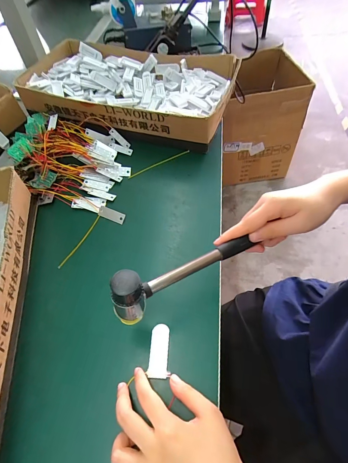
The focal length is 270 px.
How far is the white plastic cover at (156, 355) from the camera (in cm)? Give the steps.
Endpoints: (164, 324), (157, 379)
True size ≈ 6.4 cm
Size in the image = √((164 − 157)² + (379 − 324)²) = 55 px
Depth = focal length × true size ÷ size in the image = 270 × 6.4 ÷ 55 = 31.4 cm
